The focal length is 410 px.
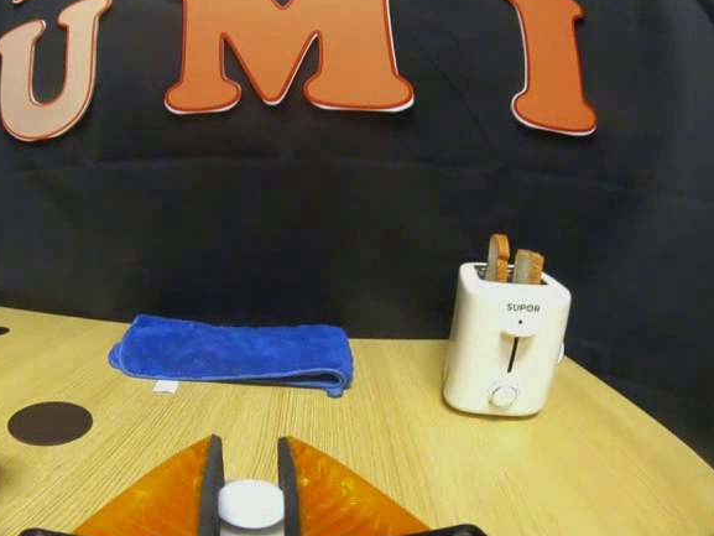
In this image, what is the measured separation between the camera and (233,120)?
50.2 centimetres

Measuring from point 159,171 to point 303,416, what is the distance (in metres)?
0.44

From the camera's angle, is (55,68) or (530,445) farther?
(55,68)

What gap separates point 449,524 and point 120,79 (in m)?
0.74

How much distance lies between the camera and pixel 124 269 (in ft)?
1.86

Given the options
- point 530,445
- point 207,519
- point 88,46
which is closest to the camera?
point 207,519

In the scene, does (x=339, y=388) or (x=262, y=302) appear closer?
(x=339, y=388)

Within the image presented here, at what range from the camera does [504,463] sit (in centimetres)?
32.0

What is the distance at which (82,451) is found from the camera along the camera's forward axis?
0.856ft

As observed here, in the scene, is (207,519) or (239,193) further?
(239,193)

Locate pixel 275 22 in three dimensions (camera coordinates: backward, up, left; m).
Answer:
(-0.454, 0.398, 0.087)

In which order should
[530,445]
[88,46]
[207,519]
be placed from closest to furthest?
[207,519] < [530,445] < [88,46]

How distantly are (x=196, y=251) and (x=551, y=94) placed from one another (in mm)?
618

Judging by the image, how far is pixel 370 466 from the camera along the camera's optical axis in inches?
12.70

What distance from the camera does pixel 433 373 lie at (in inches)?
21.16

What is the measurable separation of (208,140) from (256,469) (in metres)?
0.48

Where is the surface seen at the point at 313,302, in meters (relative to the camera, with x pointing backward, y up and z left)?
(-0.604, -0.061, 0.066)

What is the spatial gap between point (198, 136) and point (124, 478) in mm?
500

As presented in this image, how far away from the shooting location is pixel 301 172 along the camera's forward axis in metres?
0.53

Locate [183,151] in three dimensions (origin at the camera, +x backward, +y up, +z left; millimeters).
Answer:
(-511, 196, 244)

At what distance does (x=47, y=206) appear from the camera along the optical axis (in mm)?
515

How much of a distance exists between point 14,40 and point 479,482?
1.05 metres

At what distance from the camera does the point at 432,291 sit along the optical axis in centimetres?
60.6
